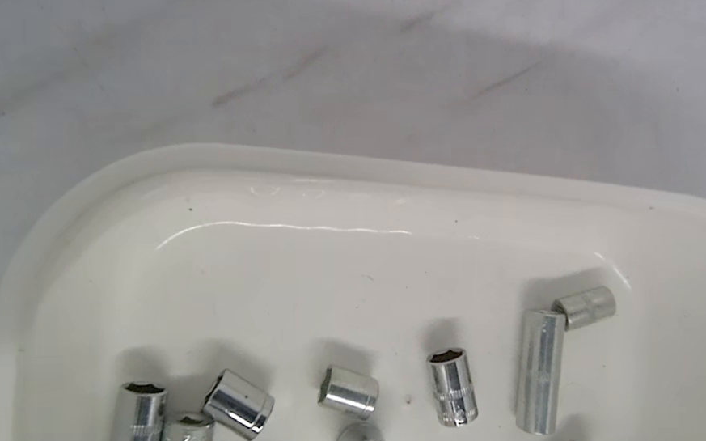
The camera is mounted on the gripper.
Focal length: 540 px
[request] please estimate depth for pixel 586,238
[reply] 23 cm.
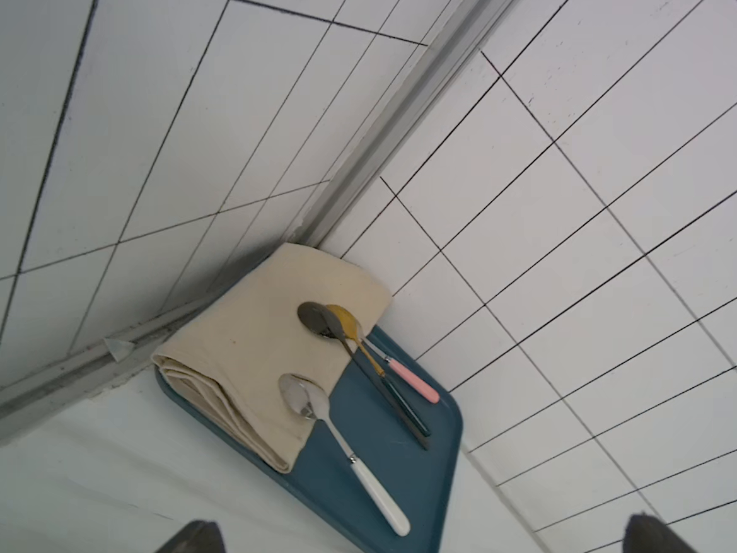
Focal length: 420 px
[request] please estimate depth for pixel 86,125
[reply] 22 cm.
